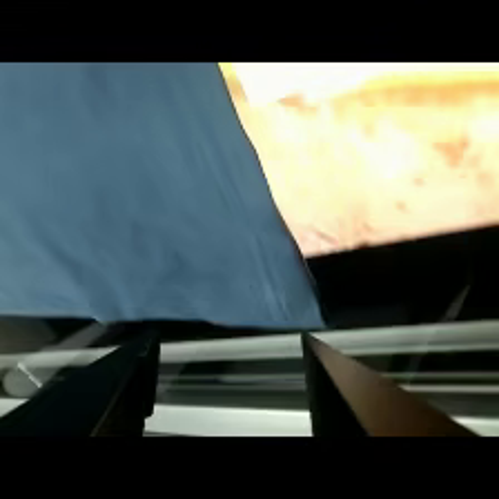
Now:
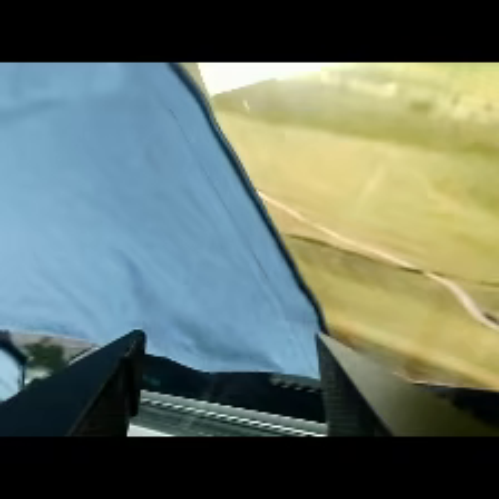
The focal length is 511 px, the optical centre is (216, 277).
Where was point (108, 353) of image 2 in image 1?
on the gripper
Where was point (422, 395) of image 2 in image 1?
on the gripper
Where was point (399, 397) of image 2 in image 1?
on the gripper
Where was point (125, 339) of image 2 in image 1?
on the gripper
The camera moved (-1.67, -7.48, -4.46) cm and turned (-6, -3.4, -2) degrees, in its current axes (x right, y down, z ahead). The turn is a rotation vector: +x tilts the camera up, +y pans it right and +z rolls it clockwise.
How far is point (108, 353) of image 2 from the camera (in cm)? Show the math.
Match in image 1: it moves with the camera, so can't triangulate
Depth by eye ≈ 14.5 cm
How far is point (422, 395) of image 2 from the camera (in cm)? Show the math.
Match in image 1: it moves with the camera, so can't triangulate
Depth by eye ≈ 11.4 cm
